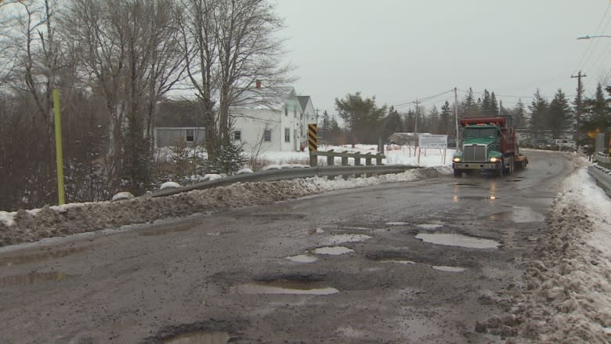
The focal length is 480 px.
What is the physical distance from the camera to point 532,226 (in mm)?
8102

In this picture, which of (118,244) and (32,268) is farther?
(118,244)

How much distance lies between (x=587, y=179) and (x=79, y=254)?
18601mm

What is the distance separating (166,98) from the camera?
31.3 m

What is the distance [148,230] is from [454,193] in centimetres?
927

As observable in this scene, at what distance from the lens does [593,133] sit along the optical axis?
33.5 meters

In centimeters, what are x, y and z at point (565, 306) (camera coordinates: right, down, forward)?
(208, 108, 381)

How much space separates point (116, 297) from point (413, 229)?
4.88 meters

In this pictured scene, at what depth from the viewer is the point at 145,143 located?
13250 millimetres

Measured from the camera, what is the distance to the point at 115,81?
82.2ft

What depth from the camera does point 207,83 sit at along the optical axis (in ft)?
88.7

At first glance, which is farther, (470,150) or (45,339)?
(470,150)

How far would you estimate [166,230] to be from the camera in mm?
7590

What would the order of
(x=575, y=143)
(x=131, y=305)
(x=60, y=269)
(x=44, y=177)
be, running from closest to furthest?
(x=131, y=305) < (x=60, y=269) < (x=44, y=177) < (x=575, y=143)

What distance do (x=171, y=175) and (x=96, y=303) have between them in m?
10.8

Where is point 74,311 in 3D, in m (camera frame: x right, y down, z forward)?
(-1.92, 1.16, 3.97)

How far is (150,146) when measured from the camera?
1415 centimetres

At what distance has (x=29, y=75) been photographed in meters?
27.9

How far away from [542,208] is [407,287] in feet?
23.6

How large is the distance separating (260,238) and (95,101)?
20.4m

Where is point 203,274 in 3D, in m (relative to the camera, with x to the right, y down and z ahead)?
(-1.08, 1.09, 5.04)

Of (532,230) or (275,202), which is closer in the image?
(532,230)

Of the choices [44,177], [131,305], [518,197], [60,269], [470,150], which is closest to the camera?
[131,305]
